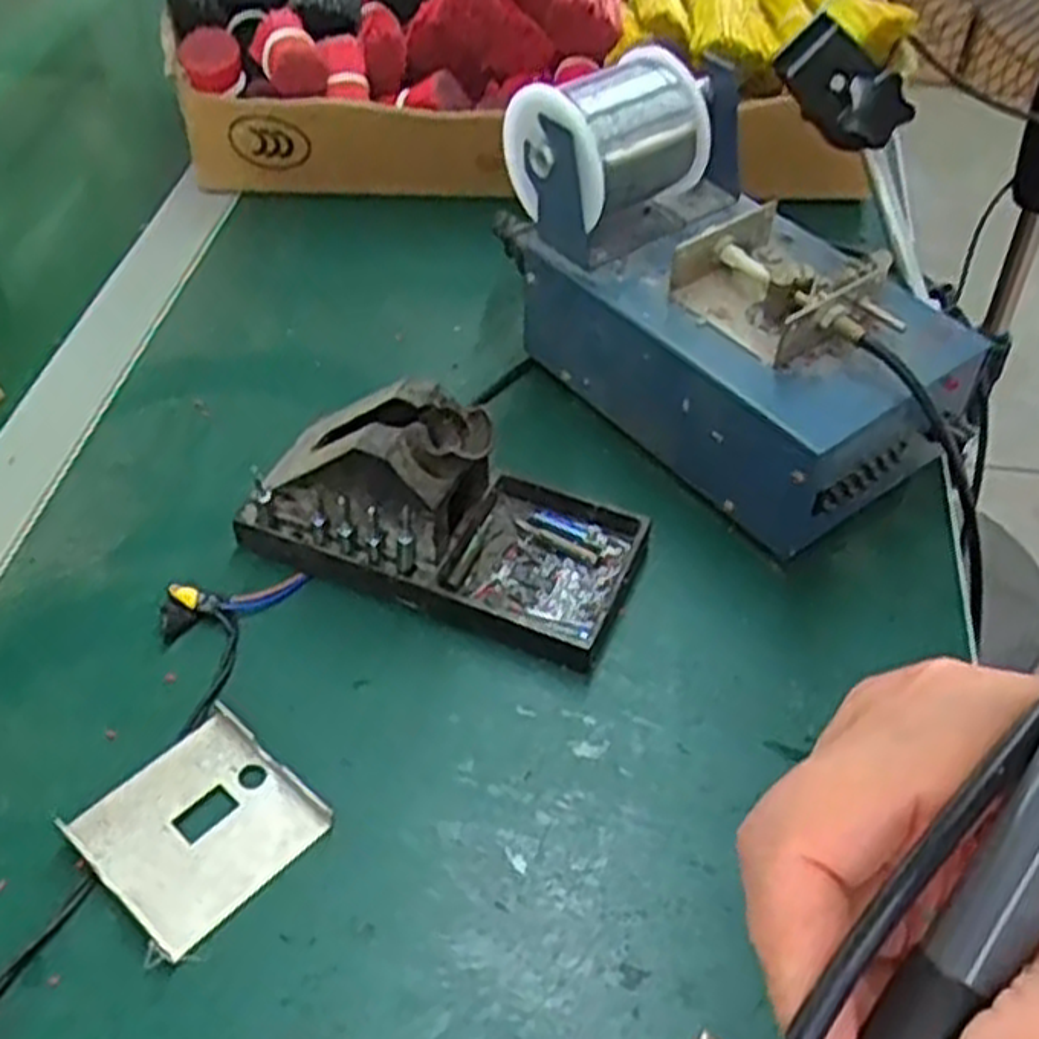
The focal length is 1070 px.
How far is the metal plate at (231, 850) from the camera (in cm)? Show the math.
Endpoints: (121, 905), (288, 768)
Real span ≈ 7.5 cm
Apparent span = √((288 - 121)² + (905 - 768)²) = 216 px
Depth = focal length · real span / apparent span = 1070 · 7.5 / 216 = 37.2 cm
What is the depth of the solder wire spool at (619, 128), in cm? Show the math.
Endpoints: (508, 178), (708, 108)
Real span ≈ 9.8 cm
Apparent span = √((708 - 508)² + (178 - 108)²) = 212 px
Depth = focal length · real span / apparent span = 1070 · 9.8 / 212 = 49.5 cm
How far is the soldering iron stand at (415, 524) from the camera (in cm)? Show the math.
Endpoints: (281, 455), (633, 582)
Real span ≈ 15.3 cm
Apparent span = √((633 - 281)² + (582 - 455)²) = 374 px
Depth = focal length · real span / apparent span = 1070 · 15.3 / 374 = 43.8 cm
